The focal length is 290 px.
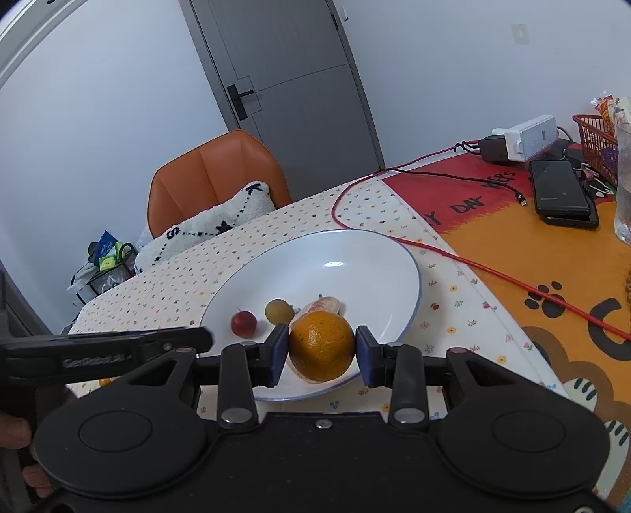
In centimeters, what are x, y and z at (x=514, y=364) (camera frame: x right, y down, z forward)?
(13.3, 7.2, 16.5)

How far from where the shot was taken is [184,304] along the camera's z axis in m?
0.376

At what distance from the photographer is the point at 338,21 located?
4.498 feet

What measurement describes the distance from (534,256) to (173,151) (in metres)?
1.921

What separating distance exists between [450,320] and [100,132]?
2.162m

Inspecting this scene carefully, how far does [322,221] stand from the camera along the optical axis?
17.44 inches

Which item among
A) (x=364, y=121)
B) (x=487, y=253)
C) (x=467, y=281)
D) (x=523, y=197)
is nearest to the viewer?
(x=467, y=281)

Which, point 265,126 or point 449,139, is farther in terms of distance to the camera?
point 265,126

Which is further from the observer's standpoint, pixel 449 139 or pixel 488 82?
pixel 449 139

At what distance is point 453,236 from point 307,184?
1.676m

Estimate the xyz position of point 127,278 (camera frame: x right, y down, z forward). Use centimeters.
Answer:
(-138.8, 12.2, 174.3)

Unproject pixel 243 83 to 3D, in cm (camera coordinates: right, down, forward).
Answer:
(-48.2, -106.0, 149.1)

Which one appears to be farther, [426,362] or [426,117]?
[426,117]

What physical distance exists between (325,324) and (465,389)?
0.069m

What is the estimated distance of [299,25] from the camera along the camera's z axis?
4.476ft

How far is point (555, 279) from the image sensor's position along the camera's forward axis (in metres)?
0.211

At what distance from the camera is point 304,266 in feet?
1.064

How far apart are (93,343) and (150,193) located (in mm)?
917

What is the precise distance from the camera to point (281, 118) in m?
1.653

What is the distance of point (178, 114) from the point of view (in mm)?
1500

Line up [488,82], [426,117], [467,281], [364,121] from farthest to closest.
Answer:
[364,121], [426,117], [488,82], [467,281]

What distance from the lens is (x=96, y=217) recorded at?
1.651 meters

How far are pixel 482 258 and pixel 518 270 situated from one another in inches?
1.62
